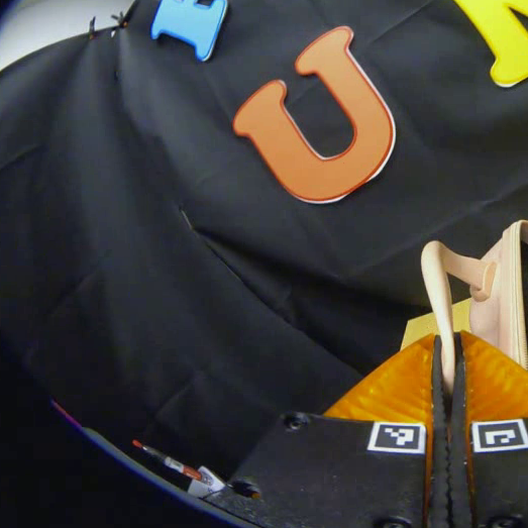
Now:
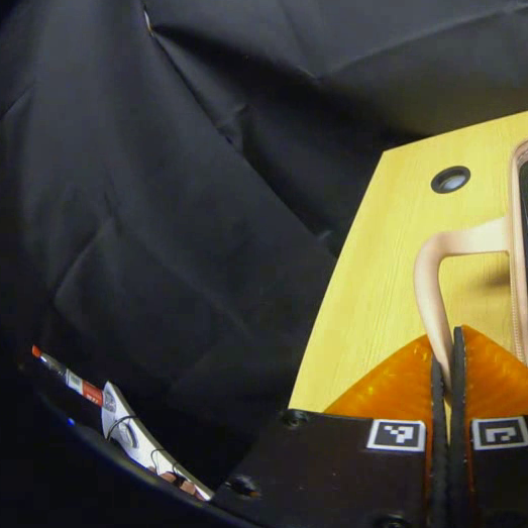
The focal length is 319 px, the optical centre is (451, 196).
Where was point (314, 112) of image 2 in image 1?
[347, 294]
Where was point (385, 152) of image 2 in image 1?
[409, 321]
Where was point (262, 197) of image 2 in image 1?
[321, 356]
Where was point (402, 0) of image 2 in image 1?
[389, 215]
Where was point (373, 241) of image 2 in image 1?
hidden
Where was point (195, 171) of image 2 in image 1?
[265, 342]
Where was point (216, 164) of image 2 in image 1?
[280, 336]
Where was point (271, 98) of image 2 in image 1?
[311, 285]
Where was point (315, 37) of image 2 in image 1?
[333, 244]
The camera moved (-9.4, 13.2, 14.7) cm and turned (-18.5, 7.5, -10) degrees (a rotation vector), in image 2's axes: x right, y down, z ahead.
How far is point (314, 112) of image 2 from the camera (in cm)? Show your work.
Match in image 1: (347, 294)
Lens distortion: too large to triangulate
Depth by eye ≈ 44.8 cm
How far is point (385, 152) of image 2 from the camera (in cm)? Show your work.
Match in image 1: (409, 321)
Lens distortion: too large to triangulate
Depth by eye ≈ 50.1 cm
